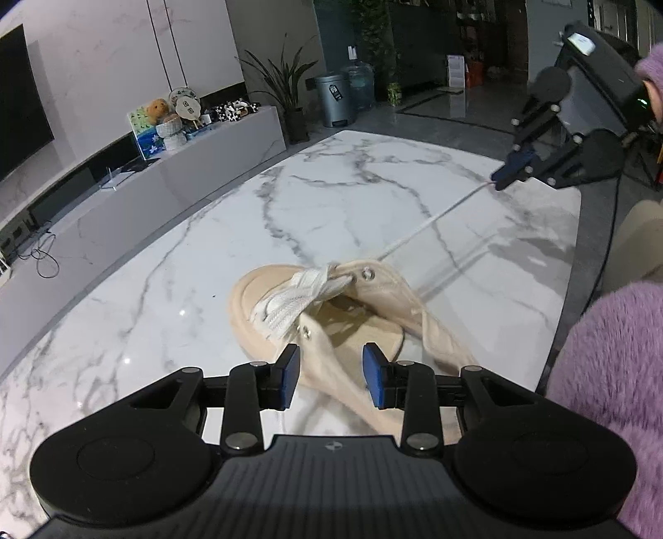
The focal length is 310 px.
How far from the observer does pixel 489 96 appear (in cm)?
251.5

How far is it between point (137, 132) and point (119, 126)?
0.117 m

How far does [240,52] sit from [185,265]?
1.807 metres

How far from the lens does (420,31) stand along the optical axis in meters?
2.215

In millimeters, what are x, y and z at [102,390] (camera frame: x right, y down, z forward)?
(-277, 136, 278)

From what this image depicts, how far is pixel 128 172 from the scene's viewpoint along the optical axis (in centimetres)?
128.0

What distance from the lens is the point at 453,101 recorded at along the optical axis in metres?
2.363

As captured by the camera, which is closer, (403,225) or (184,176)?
(403,225)

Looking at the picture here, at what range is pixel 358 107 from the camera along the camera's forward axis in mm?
2196

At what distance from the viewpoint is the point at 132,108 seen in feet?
3.953

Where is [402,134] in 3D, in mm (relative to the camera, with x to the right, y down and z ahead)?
(447, -907, 1773)

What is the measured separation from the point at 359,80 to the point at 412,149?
1.936 meters

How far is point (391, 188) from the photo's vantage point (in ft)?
1.595

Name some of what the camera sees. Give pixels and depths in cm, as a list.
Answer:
- grey bin (334, 100): 191.7 cm
- notice board (456, 71): 270.7 cm

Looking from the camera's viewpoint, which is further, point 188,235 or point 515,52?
point 515,52

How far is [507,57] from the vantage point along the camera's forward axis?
3.327 meters

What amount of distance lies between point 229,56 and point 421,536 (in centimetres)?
210.9
